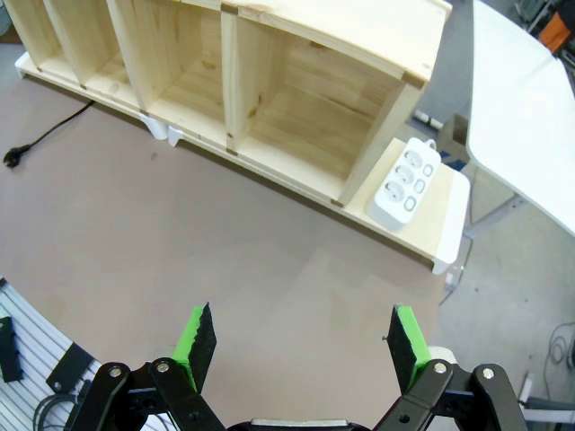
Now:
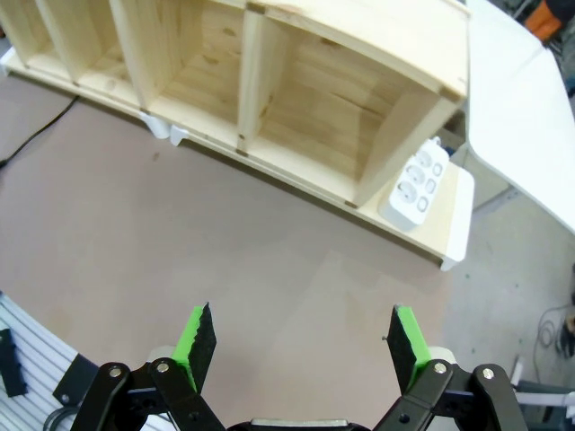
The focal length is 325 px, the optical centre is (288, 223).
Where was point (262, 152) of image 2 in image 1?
[251, 151]
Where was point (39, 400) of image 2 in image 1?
[33, 387]
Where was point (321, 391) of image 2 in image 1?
[302, 389]
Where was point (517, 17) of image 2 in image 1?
[531, 31]
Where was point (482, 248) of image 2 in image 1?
[491, 261]
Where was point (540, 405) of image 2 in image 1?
[549, 422]
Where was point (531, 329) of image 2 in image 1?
[541, 345]
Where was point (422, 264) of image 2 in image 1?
[413, 266]
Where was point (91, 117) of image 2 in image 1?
[96, 118]
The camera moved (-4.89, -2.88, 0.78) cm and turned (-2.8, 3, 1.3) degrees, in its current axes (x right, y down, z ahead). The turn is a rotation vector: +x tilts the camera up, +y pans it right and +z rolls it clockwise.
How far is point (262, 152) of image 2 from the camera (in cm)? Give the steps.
Same point in image 1: (251, 151)
Lens distortion: small
Without the rotation = (251, 151) rotated by (2.8, -3, -1.3) degrees = (231, 135)
Shift in x = 231 - 262 = -31 px
Pixels from centre = 231 - 288 = -57 px
Depth = (focal length × move right - pixels from centre × move ahead) / shift = (325 × (-4.89) - (-57) × 0.78) / (-31) = (-1589.25 - (-44.46)) / (-31) = -1544.79 / (-31) = 49.8 cm
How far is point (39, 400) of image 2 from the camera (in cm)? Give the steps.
Same point in image 1: (33, 387)
Lens distortion: too large to triangulate
Depth ≈ 46.7 cm
